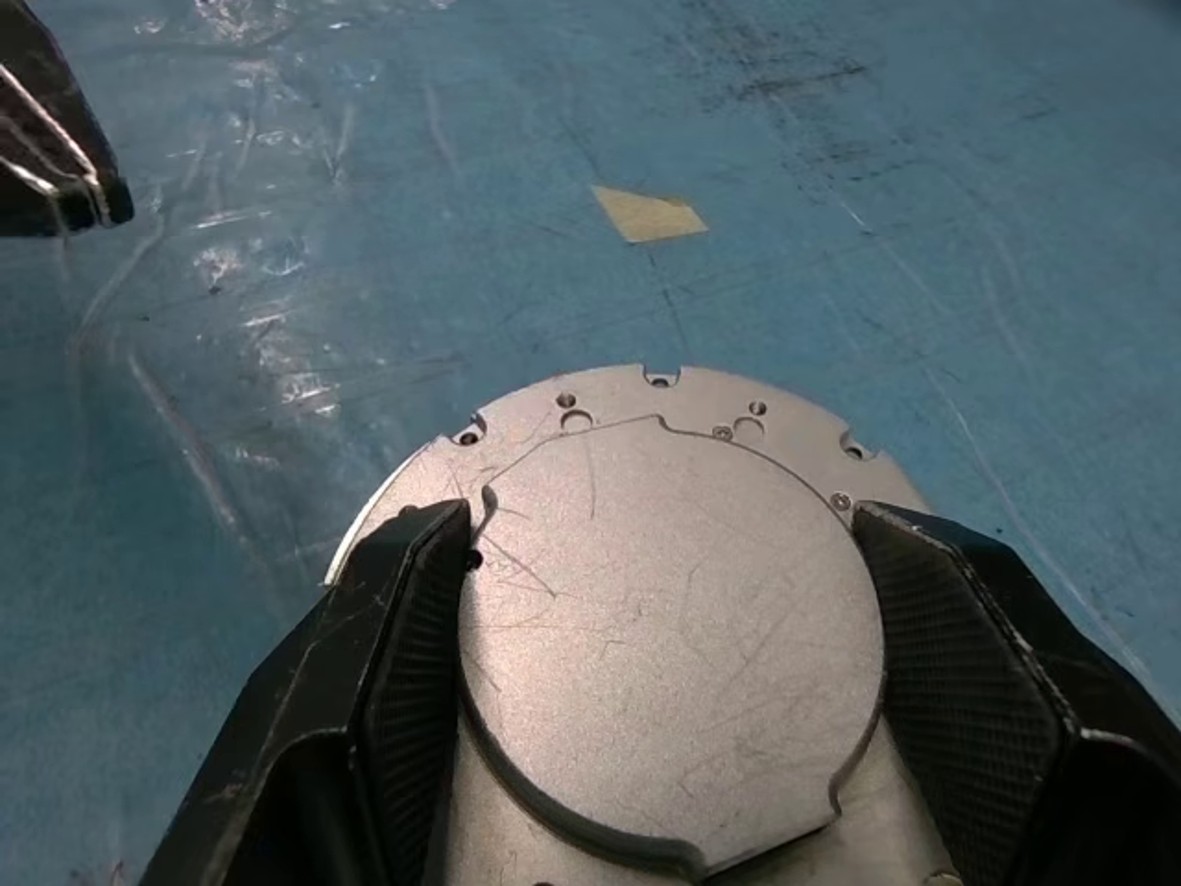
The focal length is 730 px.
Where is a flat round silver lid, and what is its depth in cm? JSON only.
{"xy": [674, 630], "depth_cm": 8.7}
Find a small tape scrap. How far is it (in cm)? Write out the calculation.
Location: (648, 213)
Edges: (605, 212), (707, 229)
Span in the image = sqrt((707 - 605)^2 + (229 - 212)^2) = 103 px
Real span: about 2.9 cm
Distance from the camera = focal length * real span / span in the image = 730 * 2.9 / 103 = 20.6 cm
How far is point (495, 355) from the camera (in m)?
0.17
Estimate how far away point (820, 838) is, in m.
0.08
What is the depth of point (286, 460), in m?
0.15
